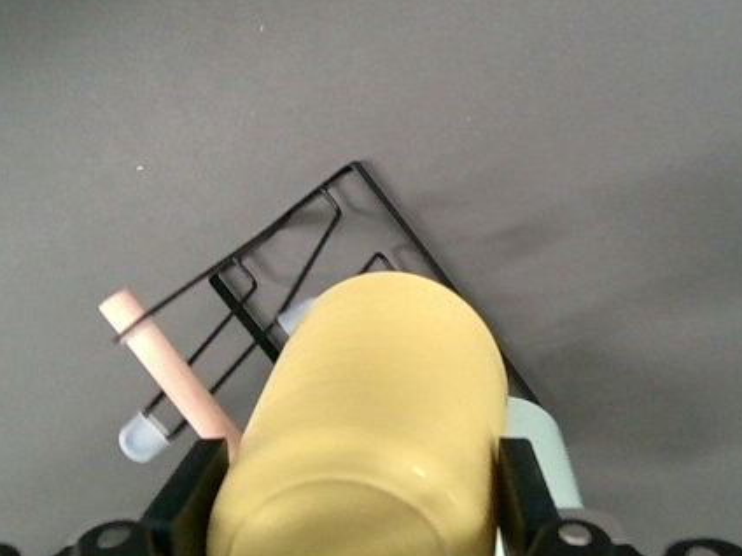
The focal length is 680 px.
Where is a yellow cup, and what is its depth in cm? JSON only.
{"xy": [350, 525], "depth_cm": 12.0}
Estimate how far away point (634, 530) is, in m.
0.445
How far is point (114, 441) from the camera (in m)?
0.509
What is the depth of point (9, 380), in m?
0.514
